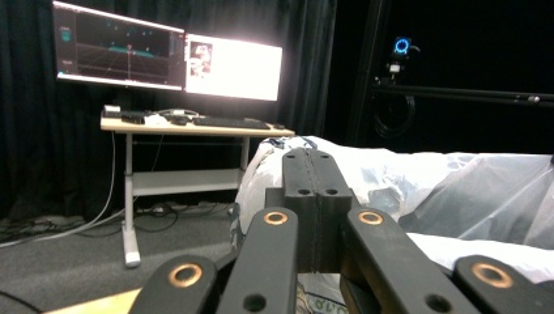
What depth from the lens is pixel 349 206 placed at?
0.272 ft

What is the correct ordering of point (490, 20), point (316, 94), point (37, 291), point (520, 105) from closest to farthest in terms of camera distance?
point (520, 105) < point (490, 20) < point (37, 291) < point (316, 94)

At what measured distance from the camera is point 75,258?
1427 millimetres

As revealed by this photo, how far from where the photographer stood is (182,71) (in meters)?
1.658

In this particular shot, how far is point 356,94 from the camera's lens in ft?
4.744

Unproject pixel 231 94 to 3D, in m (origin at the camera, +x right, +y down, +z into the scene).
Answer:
(-0.281, -0.392, 1.780)

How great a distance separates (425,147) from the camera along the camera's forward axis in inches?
49.78

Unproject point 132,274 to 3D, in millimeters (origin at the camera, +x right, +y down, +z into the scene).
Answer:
(-705, 571, 1375)

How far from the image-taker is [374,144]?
4.933ft

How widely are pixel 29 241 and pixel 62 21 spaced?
1.158 m

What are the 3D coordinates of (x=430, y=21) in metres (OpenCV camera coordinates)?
(0.679, -0.598, 1.238)

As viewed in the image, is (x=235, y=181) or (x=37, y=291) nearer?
(x=37, y=291)

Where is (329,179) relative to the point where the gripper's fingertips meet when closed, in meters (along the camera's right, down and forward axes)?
(0.007, 0.001, -0.020)

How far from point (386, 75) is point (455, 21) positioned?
34.9 centimetres

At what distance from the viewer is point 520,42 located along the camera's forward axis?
3.107 ft

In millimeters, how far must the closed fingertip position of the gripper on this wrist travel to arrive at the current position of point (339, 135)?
1385

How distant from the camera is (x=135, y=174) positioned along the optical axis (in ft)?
5.504

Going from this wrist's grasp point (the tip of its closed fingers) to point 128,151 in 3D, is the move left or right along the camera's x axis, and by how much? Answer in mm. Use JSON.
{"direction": "left", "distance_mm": 818}

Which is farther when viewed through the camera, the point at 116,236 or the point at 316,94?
the point at 316,94

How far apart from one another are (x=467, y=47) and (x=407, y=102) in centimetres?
32.0

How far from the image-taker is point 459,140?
112.3cm

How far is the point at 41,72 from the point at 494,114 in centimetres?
215.4

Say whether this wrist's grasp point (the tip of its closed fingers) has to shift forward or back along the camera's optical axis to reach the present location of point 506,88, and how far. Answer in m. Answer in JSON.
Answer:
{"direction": "forward", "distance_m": 0.864}

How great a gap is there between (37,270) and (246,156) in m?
1.235

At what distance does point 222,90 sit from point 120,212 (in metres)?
1.021

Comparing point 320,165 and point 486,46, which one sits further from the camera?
point 486,46

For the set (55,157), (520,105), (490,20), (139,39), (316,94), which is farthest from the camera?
(316,94)
